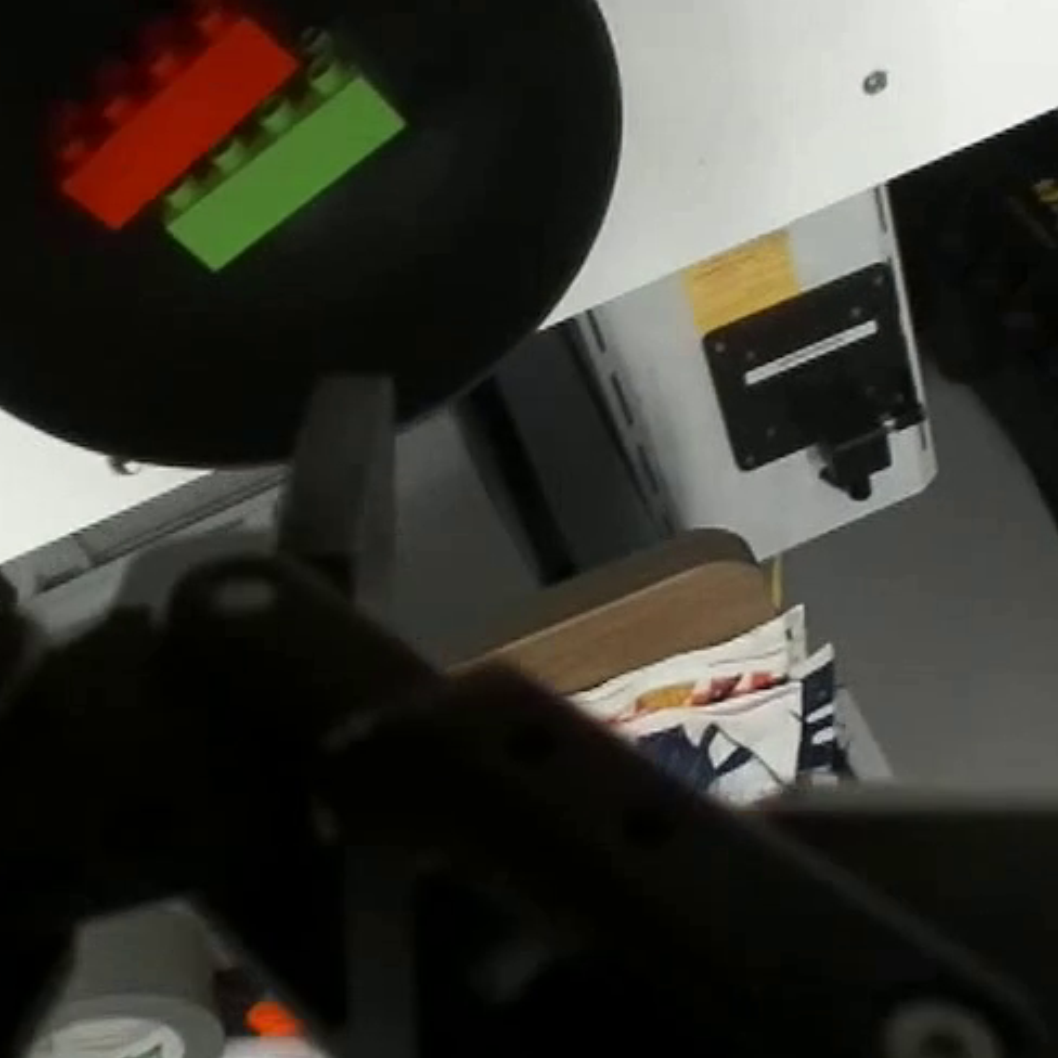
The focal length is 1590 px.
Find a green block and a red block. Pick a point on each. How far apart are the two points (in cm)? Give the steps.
Green block: pixel (304, 161), depth ≈ 39.8 cm
Red block: pixel (178, 100), depth ≈ 37.5 cm
Offset across the image ≈ 2.9 cm
Depth offset = 39.8 - 37.5 = 2.3 cm
Straight-line distance = √(offset across the image² + depth offset²) = √(2.9² + 2.3²) = 3.7 cm
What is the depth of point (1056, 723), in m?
1.443
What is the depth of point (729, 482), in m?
1.200
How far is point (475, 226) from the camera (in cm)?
42.0
